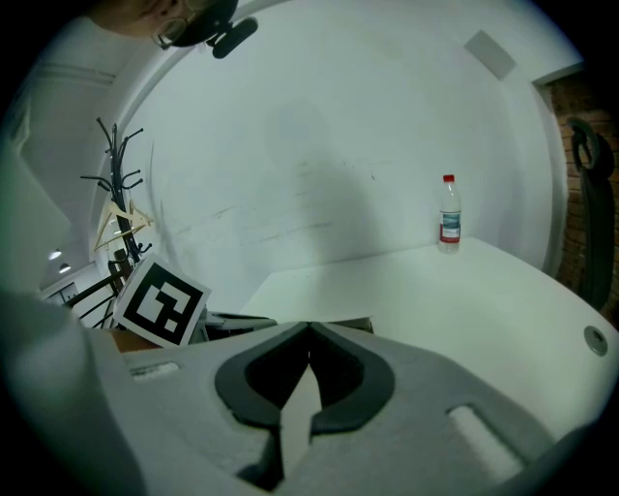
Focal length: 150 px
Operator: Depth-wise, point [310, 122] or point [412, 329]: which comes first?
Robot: point [412, 329]
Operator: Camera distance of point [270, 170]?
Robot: 0.466 m
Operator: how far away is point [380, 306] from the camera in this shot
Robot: 0.275 m
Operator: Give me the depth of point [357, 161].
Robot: 0.411 m
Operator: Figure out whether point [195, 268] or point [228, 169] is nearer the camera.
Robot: point [228, 169]
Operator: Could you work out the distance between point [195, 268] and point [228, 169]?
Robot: 0.558 m
